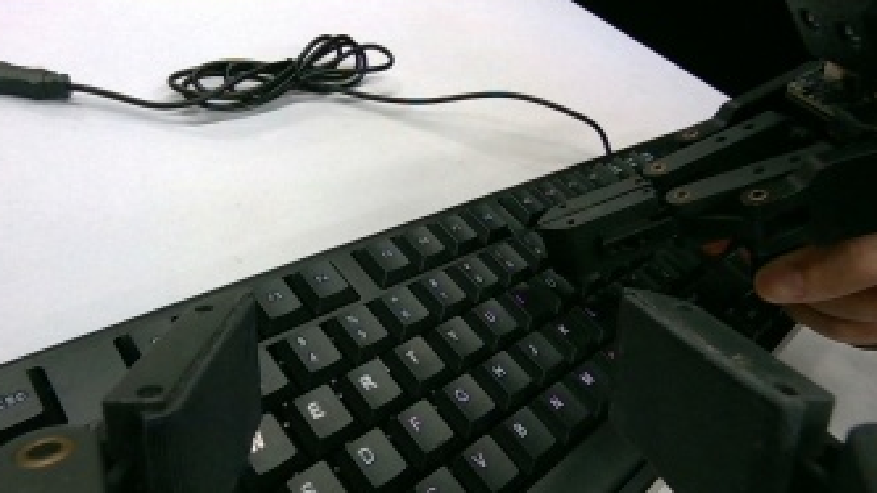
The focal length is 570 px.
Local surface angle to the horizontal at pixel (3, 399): 0°
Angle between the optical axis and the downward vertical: 52°
